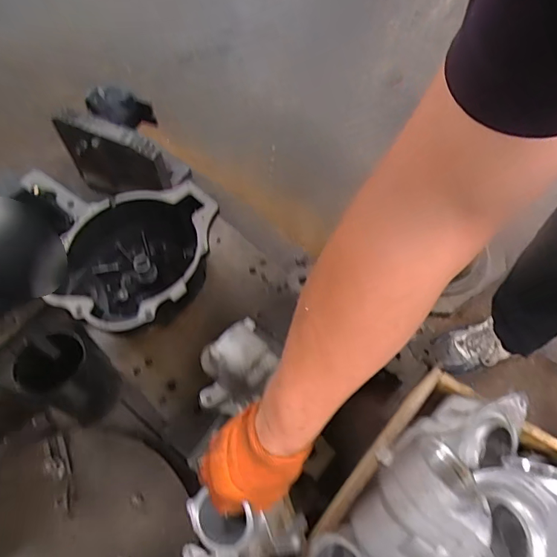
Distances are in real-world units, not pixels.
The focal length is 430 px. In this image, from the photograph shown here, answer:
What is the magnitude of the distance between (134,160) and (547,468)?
3.293 ft

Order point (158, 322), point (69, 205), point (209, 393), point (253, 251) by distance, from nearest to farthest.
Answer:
1. point (209, 393)
2. point (158, 322)
3. point (253, 251)
4. point (69, 205)

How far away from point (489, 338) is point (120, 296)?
823 mm

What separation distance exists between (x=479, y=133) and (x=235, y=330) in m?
0.430

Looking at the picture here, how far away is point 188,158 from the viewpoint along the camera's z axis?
1.399 meters

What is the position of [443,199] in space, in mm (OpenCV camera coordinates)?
(96, -46, 247)

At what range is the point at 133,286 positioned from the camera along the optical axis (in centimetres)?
94.7

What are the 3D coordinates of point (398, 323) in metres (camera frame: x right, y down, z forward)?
(0.087, 0.033, 0.308)

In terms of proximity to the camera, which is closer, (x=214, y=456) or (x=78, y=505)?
(x=214, y=456)

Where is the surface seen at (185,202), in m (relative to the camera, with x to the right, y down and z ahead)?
(-0.194, -0.159, 0.890)

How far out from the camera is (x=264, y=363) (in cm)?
56.8

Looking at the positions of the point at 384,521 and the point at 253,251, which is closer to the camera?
the point at 384,521

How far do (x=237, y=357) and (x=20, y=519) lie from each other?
53.3cm

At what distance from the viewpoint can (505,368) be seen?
0.987 m

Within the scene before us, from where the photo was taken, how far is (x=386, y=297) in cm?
29.2

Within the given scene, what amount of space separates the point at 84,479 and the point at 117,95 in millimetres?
883

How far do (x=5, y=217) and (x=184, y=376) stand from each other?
20.69 inches

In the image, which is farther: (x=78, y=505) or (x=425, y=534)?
(x=78, y=505)

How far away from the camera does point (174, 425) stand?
824 millimetres

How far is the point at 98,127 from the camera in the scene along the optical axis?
102.2 cm

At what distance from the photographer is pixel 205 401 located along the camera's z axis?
602 millimetres

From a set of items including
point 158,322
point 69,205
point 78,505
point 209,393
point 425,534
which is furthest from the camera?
point 69,205

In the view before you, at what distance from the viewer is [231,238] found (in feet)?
3.340
